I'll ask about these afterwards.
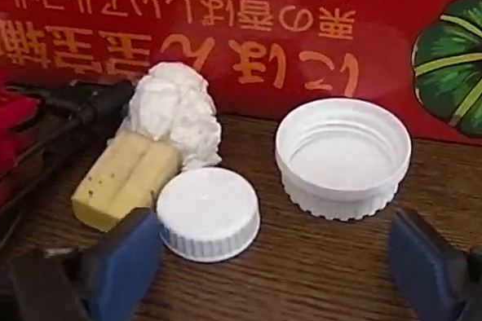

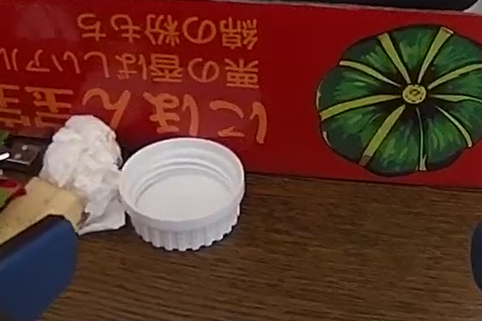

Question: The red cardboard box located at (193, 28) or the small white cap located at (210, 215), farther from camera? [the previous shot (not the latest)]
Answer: red cardboard box

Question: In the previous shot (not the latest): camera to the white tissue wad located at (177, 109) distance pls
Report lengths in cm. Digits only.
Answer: 19.1

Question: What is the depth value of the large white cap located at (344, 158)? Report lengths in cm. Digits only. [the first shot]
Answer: 18.0

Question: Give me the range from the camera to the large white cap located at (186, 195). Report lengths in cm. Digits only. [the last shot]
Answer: 19.3

